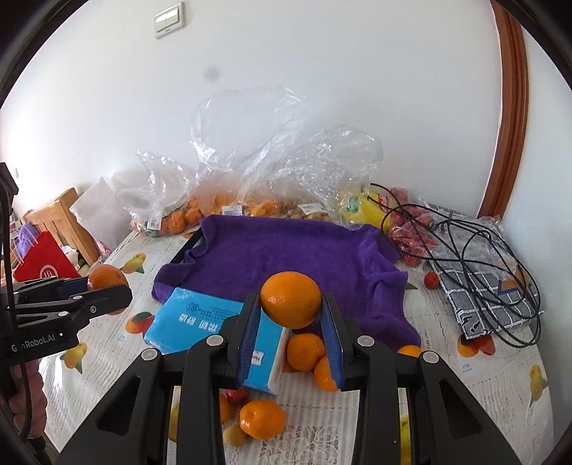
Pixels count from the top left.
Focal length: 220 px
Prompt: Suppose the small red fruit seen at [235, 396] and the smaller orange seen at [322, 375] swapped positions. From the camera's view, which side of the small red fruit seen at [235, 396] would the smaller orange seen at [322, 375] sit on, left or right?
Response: left

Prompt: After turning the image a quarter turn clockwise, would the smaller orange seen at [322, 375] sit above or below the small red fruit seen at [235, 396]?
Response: below

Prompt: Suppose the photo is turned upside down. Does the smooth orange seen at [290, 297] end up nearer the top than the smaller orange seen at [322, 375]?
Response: no

